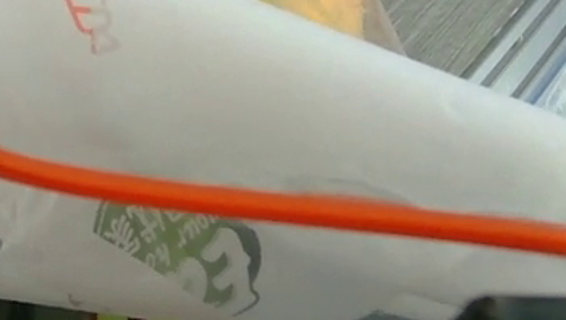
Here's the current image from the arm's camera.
Distance of the spot at pixel (408, 167) from the lens?
Answer: About 80 mm.
What is the depth value of the spot at pixel (204, 44)?
Answer: About 79 mm.
Work out how far the zip strip at (211, 201) is from the camera's viewpoint.
Answer: About 74 mm.
